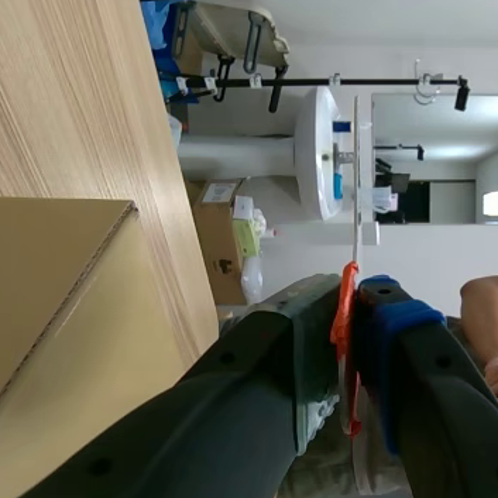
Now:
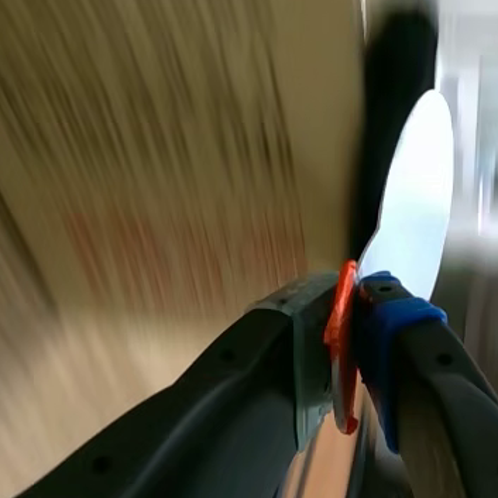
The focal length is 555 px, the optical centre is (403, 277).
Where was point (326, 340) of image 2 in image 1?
on the gripper
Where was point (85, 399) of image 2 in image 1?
out of view
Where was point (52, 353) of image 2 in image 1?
out of view
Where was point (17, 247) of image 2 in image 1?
out of view
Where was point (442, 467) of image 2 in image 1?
on the gripper
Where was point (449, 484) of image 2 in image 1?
on the gripper
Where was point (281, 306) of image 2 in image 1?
on the gripper
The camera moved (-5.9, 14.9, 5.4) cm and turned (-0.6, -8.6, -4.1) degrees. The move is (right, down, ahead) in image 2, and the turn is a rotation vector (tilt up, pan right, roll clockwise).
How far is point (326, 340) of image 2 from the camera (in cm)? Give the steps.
Match in image 1: it moves with the camera, so can't triangulate
Depth by eye ≈ 10.7 cm
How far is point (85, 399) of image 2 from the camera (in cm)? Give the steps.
Match in image 1: out of view, so can't triangulate
Depth by eye ≈ 20.5 cm
